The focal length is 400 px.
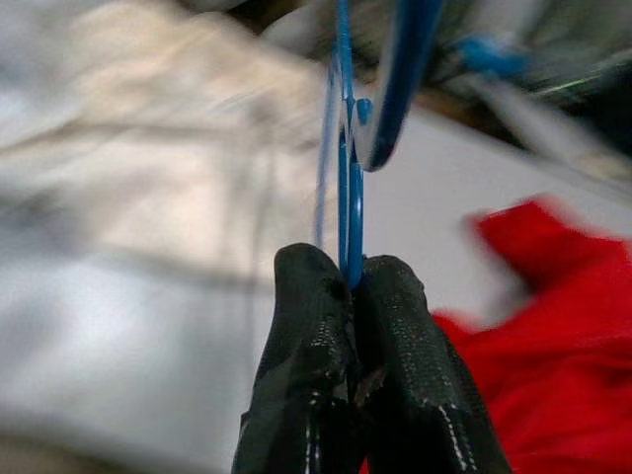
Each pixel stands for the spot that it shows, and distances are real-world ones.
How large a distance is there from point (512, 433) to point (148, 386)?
20.3 centimetres

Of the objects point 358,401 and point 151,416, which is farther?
point 151,416

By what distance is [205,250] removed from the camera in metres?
0.286

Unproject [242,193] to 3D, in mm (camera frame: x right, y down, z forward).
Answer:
(-62, -34, 324)

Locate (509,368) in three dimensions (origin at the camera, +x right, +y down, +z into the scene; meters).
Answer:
(0.126, 0.089, 0.266)

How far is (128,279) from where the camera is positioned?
260 mm

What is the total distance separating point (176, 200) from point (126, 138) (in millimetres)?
75

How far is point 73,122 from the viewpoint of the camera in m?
0.303

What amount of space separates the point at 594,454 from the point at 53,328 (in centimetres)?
31.3

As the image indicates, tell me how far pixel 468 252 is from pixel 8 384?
0.401m

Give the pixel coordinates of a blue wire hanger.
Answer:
[348, 148]

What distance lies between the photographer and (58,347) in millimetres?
213

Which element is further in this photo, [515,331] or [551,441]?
[515,331]

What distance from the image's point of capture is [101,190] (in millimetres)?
268

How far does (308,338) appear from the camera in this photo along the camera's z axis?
0.063 meters

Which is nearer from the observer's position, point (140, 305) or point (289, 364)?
point (289, 364)

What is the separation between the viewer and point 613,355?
292 millimetres

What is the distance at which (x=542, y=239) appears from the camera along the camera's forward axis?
40.2 cm
